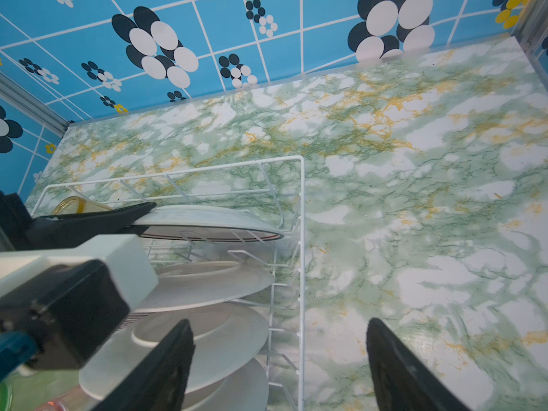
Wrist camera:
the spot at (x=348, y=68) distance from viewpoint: 18.7 inches.
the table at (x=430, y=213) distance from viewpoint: 12.2 inches.
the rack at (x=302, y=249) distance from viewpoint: 9.0 inches.
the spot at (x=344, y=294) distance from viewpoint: 11.9 inches.
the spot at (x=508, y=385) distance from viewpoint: 9.0 inches.
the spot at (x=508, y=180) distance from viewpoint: 11.8 inches.
